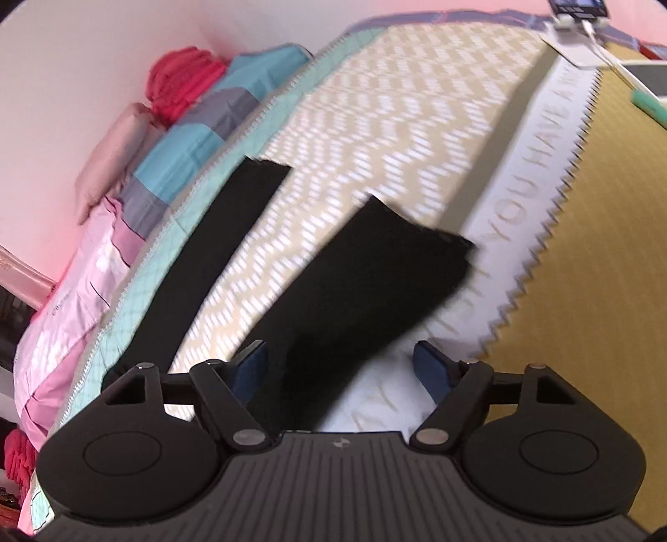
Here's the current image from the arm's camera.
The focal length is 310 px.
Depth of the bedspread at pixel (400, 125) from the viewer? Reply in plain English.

11.0 inches from the camera.

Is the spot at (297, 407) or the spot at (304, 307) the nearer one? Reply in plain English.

The spot at (297, 407) is closest.

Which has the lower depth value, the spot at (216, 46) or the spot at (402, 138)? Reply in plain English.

The spot at (402, 138), I think.

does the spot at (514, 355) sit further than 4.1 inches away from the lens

Yes

